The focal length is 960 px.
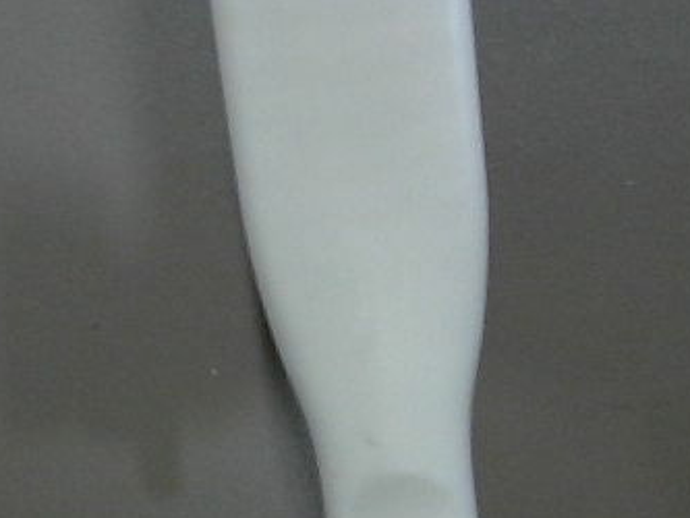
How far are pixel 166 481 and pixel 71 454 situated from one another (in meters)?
0.022

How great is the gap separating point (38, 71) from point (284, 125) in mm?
59

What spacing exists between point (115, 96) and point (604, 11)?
0.104 meters

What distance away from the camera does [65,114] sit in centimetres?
20.3

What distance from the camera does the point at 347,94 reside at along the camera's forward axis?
0.598ft

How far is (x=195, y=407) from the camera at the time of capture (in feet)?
0.693

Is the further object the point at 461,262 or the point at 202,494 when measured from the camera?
the point at 202,494

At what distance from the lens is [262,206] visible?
0.615 feet

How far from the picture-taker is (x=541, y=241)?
204mm

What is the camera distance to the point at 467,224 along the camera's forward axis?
0.611ft

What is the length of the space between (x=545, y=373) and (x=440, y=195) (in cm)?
5.0

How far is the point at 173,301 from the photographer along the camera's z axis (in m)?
0.208

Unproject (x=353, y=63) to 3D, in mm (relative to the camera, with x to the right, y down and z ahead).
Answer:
(2, -38, 181)

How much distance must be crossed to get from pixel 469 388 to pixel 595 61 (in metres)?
0.072

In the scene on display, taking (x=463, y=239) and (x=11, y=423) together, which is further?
(x=11, y=423)

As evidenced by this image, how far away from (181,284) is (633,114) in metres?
0.102

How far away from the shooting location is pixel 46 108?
20.3 cm

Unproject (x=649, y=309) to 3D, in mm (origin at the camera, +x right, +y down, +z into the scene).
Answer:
(64, 11, 205)

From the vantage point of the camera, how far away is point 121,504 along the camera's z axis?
21.5 centimetres

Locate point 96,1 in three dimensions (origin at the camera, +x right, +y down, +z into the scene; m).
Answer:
(-0.053, -0.055, 0.199)
